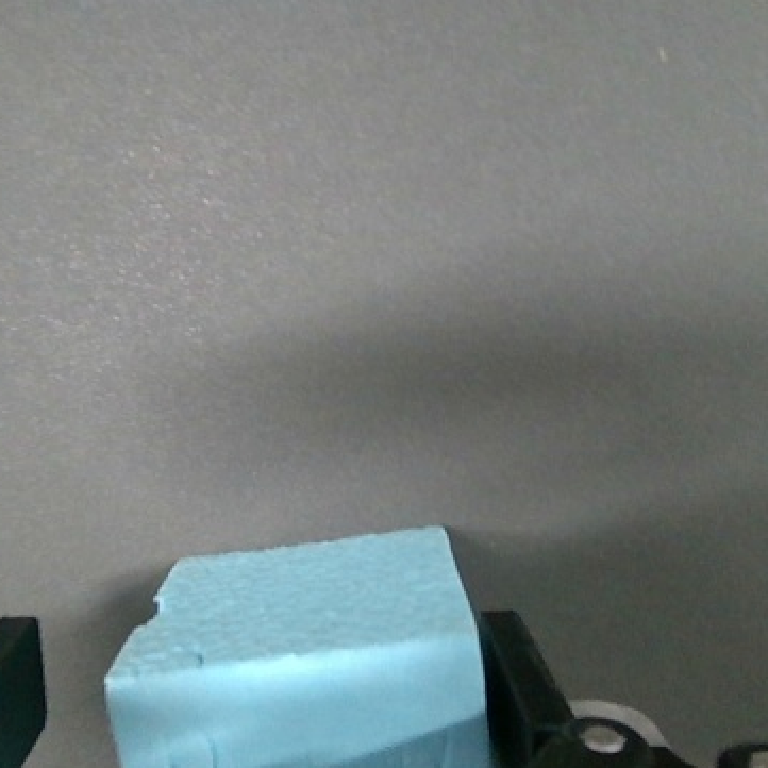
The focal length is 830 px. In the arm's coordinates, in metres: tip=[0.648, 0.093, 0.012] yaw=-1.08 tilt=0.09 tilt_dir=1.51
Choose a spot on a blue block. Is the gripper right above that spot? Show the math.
Blue block: at (305, 705)
Spot straight below the gripper: (263, 674)
Gap right in the picture ≈ 0.012 m
Gap up in the picture ≈ 0.014 m (measured in the arm's xy plane; from this camera angle, the point appears below the landing spot)
Picture right, in the arm's axes = (cos(yaw), sin(yaw)) = (cos(-1.08), sin(-1.08)) = (0.471, -0.882)
Picture up, in the arm's axes = (-sin(yaw), cos(yaw)) = (0.882, 0.471)
Move = gap right × picture right + gap up × picture up = 0.012 × (0.471, -0.882) + 0.014 × (0.882, 0.471) = (0.018, -0.004) m
New position = tip + move = (0.648, 0.093) + (0.018, -0.004) = (0.666, 0.089) m
Length of the move = √(0.018² + (-0.004)²) = 0.018 m
Lined up (within 0.02 m)? 0.018 < 0.02, so yes
